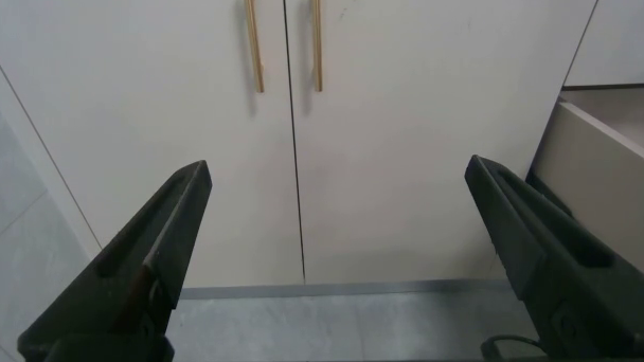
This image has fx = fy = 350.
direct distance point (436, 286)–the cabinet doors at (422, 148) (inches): 16.5
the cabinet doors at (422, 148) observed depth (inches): 22.6
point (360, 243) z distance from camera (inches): 27.6
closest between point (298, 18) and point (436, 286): point (298, 18)
